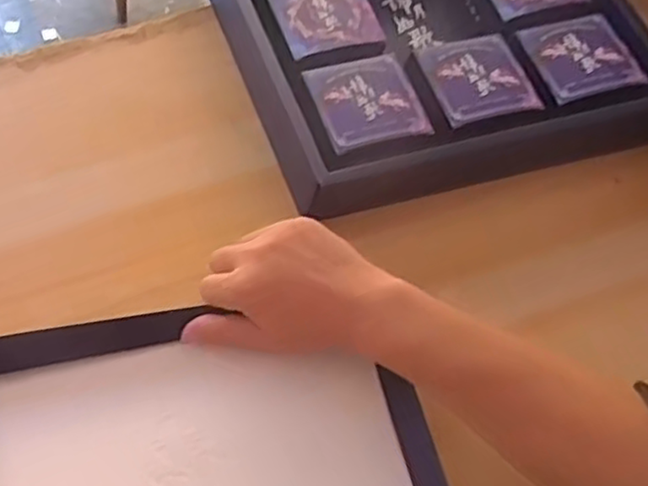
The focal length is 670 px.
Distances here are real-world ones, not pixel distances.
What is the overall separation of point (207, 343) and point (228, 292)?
0.047 m

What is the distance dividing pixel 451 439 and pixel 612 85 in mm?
348

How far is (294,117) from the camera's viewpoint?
56.8 centimetres

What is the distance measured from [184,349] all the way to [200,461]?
0.084 m

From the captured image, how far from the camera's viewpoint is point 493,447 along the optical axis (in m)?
0.455

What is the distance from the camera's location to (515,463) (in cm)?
44.9

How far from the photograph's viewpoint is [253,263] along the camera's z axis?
1.516 feet

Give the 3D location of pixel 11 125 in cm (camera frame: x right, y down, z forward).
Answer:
(-26.8, -10.1, 55.9)

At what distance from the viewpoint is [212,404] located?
0.469m

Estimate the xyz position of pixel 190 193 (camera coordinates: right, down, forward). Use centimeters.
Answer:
(-11.4, -3.8, 56.8)

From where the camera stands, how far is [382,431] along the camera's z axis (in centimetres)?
49.3

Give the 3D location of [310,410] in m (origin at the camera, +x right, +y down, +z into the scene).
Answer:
(-0.011, 0.122, 0.481)

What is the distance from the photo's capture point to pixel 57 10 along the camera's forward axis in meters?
1.674

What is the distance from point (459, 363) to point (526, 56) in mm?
323

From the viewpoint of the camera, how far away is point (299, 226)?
47.6 cm

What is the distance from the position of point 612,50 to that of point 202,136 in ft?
1.172

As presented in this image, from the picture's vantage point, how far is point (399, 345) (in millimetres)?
455
